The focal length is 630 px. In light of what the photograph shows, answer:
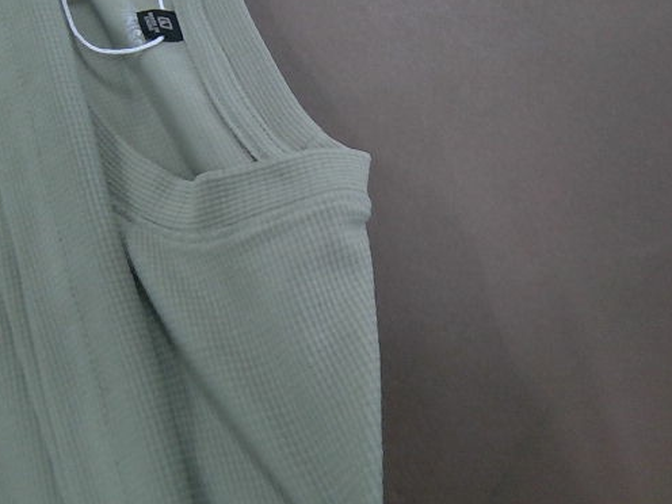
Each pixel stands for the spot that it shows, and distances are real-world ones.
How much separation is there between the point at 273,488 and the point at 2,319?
0.113 metres

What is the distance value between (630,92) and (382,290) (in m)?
0.114

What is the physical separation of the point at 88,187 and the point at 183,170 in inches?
1.27

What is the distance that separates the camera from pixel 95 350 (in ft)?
0.638

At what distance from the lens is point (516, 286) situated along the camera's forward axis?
0.211 metres

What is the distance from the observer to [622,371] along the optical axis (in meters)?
0.206

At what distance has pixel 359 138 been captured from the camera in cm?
22.6

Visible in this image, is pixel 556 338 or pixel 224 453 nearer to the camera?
pixel 224 453

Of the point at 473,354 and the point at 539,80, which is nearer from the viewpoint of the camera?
the point at 473,354

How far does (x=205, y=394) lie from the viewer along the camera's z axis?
186mm

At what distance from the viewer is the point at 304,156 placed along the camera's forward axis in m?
0.190

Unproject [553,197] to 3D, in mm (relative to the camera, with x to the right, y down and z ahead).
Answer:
(75, -19, 219)

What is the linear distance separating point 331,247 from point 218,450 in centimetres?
6.7

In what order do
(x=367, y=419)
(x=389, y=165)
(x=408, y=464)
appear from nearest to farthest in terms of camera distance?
(x=367, y=419), (x=408, y=464), (x=389, y=165)

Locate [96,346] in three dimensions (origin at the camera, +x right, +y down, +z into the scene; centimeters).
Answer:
(-7.5, 2.9, 19.4)

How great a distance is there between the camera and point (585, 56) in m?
0.228

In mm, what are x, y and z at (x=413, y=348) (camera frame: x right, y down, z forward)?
(25, 32, 207)

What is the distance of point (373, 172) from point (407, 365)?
0.223 feet

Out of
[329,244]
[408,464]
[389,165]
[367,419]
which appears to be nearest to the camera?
[367,419]

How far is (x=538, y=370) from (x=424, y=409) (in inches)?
1.55

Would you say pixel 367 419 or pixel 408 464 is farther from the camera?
pixel 408 464

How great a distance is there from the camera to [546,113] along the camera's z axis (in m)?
0.225

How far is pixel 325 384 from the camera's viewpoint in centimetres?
16.5
